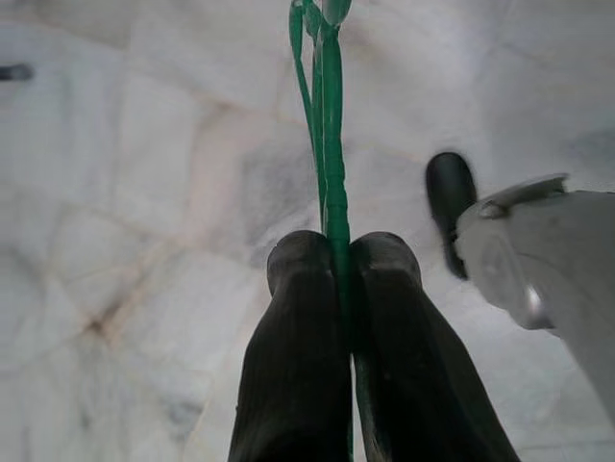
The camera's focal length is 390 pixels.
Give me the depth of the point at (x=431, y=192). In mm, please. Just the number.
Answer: 558
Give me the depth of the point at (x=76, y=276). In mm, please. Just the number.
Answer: 786
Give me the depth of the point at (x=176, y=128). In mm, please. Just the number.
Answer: 635
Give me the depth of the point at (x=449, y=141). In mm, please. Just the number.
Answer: 557
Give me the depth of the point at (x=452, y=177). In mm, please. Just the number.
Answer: 540
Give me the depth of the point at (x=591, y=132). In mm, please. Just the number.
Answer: 521
